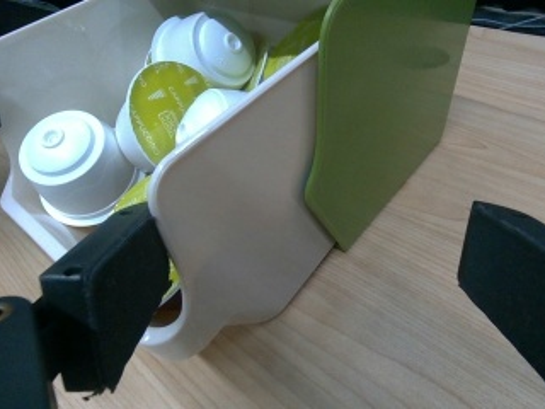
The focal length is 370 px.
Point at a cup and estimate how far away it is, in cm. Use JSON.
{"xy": [75, 166], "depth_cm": 15.8}
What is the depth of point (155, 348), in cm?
10.6
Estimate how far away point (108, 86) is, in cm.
19.4
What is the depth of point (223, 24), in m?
0.179
